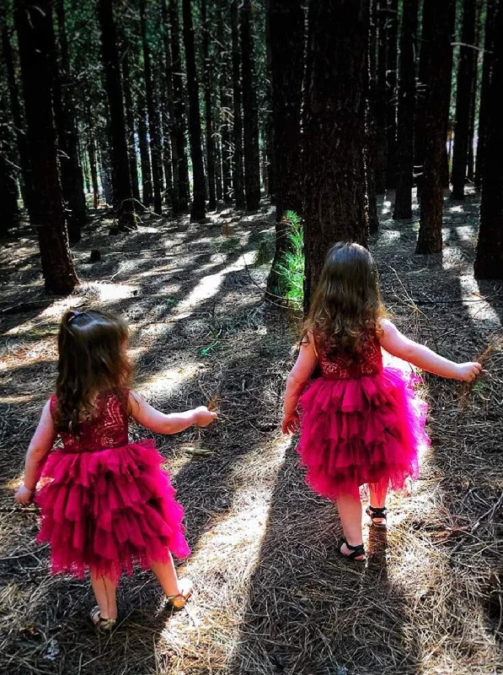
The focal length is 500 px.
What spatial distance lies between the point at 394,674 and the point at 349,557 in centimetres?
63

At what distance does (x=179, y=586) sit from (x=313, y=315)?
1454 millimetres

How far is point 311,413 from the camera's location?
2.46 m

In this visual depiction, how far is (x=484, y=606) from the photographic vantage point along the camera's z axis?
219cm

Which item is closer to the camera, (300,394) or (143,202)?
(300,394)

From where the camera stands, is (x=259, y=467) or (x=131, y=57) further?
(x=131, y=57)

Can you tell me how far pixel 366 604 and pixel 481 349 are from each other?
9.40ft

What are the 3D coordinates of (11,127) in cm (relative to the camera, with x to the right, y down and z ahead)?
(-377, -328, 784)

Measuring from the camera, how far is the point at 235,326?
573 cm

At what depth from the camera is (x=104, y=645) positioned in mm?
2188

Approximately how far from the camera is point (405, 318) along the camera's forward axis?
502 cm

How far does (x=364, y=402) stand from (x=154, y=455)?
100 centimetres

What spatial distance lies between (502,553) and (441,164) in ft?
21.9

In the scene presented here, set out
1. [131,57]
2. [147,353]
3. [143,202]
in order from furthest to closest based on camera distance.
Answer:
[143,202], [131,57], [147,353]

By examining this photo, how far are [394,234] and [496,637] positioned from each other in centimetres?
961

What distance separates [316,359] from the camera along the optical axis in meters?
2.54

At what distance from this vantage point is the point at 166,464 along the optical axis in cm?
356

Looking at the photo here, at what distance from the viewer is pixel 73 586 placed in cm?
253

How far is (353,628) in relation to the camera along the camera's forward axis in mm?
2160

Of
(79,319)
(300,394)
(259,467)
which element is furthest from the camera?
(259,467)

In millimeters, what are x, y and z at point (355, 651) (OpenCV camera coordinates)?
(431, 1296, 2064)

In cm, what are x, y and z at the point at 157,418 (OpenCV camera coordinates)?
(-42, 36, 223)

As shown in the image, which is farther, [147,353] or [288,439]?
[147,353]
